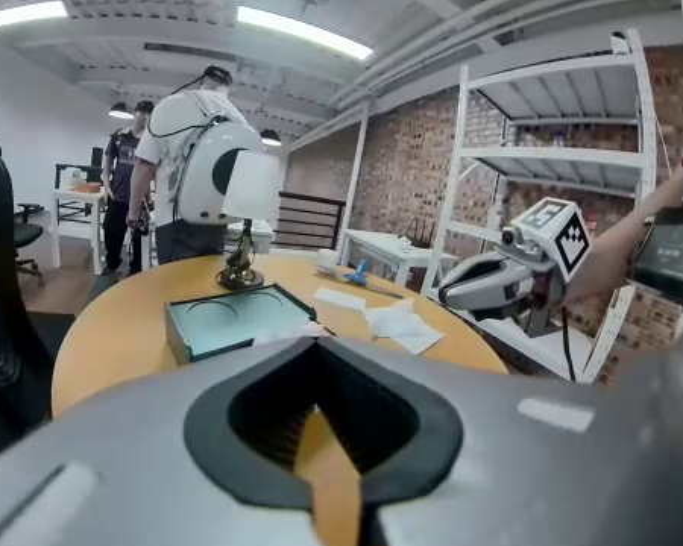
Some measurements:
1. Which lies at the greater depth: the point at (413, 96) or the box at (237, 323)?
the point at (413, 96)
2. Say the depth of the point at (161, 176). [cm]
approx. 72 cm
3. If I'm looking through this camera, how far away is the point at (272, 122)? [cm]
approx. 425 cm
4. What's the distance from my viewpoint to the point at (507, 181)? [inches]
approx. 60 in
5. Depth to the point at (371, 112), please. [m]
approx. 3.04 m
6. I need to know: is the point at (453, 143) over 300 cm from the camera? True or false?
false
